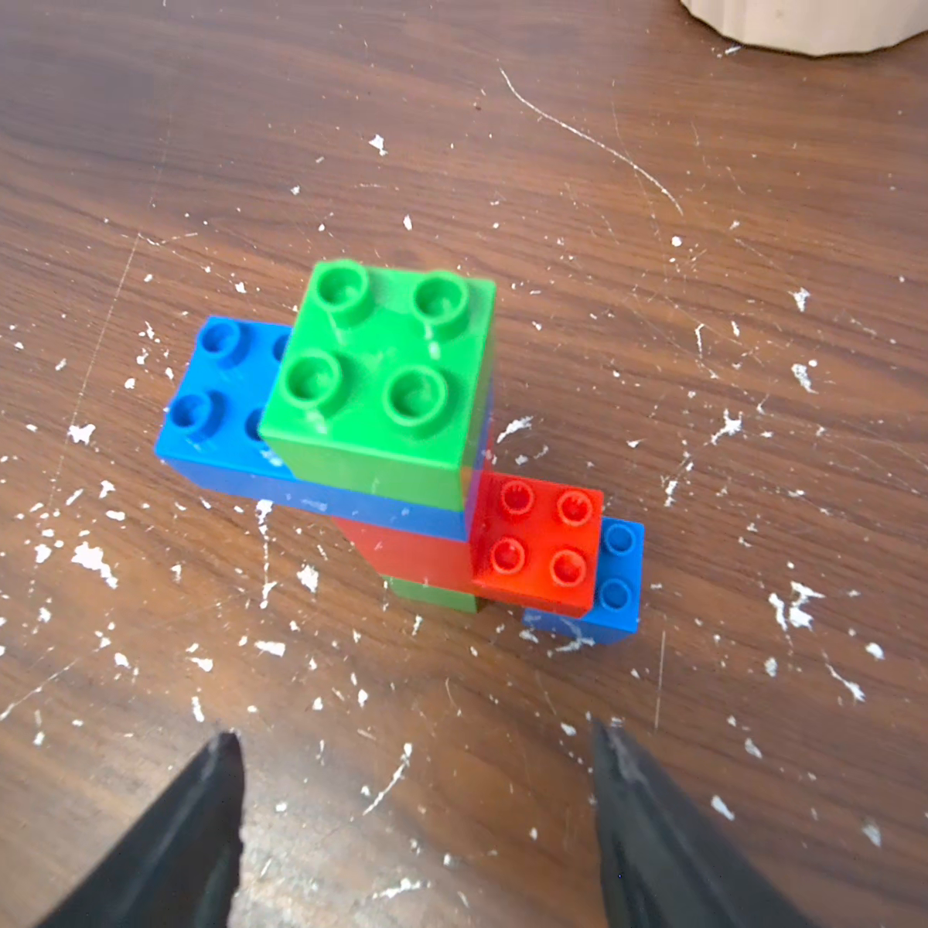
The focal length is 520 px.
[request] If you convert top-origin pixel y to y-up coordinates using y' = height - y, which has the smaller y', the blue leg @ (619, 578) or the long blue head brick @ (213, 393)? Return JSON.
[reply] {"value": "the blue leg"}
[request] If the giraffe @ (398, 449) had been mistakenly moved to exactly where the long blue head brick @ (213, 393) is, which way would it need to go back in the image, right or left? Return JSON.
[reply] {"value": "right"}
[request] Suppose the wrist-camera picture is spun 180 degrees. Of the blue leg @ (619, 578) or the long blue head brick @ (213, 393), which ends up closer to the image's top? Return JSON.
[reply] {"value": "the blue leg"}
[request] Sliding the long blue head brick @ (213, 393) straight sideways in the image until it meets the giraffe @ (398, 449), which direction would it travel: left or right? Return JSON.
[reply] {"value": "right"}
